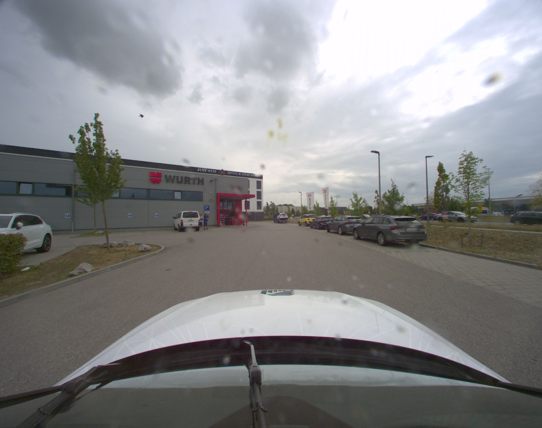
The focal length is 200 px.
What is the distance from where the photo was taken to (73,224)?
19.1 metres

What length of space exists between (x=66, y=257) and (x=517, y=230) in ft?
88.9

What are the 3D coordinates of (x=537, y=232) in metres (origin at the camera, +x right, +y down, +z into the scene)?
(16.05, 1.19, 12.38)

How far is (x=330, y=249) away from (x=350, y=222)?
251 inches

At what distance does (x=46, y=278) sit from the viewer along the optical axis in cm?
520

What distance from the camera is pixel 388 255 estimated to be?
739 centimetres

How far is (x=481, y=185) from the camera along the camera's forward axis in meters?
11.9

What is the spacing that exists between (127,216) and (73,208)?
4.16 metres

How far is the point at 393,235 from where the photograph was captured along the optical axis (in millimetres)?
9055

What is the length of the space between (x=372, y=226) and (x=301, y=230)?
1020 centimetres

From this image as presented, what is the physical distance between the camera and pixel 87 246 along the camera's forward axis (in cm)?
1042

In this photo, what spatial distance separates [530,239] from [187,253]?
60.0ft

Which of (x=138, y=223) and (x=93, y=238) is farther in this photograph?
(x=138, y=223)

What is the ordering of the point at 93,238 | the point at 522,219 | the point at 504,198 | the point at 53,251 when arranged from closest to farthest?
the point at 53,251 → the point at 93,238 → the point at 522,219 → the point at 504,198

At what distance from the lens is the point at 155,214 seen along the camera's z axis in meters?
22.7

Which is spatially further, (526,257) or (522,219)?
(522,219)

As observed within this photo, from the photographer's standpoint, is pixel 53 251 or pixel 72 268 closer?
pixel 72 268

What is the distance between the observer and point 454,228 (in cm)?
1717

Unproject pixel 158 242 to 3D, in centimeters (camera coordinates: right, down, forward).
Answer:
(-687, 174, 1194)

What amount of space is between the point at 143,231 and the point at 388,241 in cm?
2125

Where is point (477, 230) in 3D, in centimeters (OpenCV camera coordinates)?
(1504, 132, 1505)

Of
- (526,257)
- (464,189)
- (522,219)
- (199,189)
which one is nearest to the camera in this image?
(526,257)

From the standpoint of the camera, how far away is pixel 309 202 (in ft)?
146
